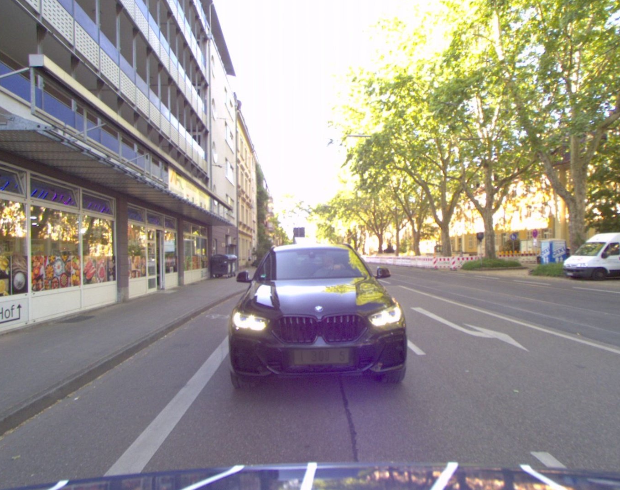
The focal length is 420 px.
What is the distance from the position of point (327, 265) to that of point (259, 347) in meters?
2.53

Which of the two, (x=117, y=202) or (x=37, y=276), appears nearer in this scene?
(x=37, y=276)

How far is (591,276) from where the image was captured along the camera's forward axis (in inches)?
788

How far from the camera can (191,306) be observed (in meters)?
12.5

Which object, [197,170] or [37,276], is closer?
[37,276]

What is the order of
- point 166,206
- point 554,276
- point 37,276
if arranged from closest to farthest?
point 37,276, point 166,206, point 554,276

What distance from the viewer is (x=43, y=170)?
802cm

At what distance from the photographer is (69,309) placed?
9.39m

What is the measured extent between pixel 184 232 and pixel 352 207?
185 feet

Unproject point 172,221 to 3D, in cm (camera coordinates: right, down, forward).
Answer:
(-595, -101, 1812)

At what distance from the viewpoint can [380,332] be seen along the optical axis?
168 inches

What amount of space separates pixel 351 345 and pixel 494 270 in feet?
105

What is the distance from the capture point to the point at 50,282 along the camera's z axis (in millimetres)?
8725

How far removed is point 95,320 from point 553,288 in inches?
653

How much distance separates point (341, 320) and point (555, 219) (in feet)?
155

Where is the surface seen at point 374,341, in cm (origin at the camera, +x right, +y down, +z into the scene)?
(68, 101, 431)

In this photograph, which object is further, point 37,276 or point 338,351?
point 37,276

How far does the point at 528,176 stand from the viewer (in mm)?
40787

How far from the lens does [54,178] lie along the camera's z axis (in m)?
8.73

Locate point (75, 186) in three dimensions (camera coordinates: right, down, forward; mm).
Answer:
(-5351, -1333, 9602)

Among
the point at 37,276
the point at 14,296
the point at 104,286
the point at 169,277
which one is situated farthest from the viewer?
the point at 169,277

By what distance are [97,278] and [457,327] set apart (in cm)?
891

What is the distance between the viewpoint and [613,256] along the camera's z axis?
20549 mm
